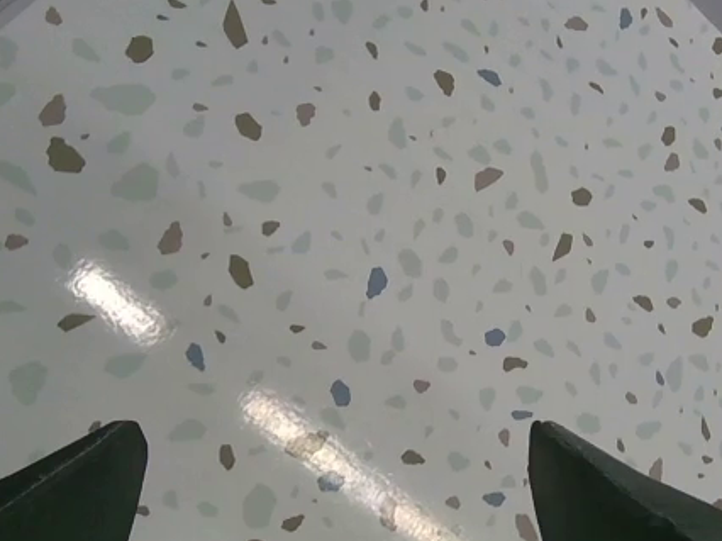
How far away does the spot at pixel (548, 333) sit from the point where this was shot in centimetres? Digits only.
45.0

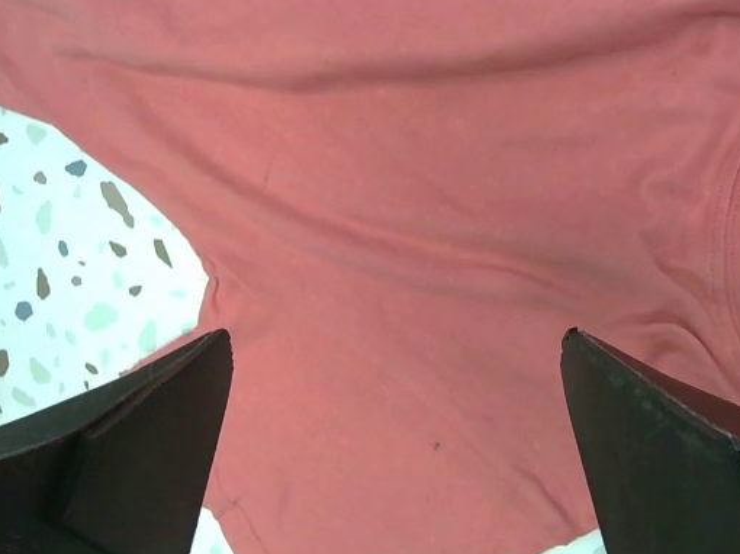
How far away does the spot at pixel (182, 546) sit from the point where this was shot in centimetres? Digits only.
11.7

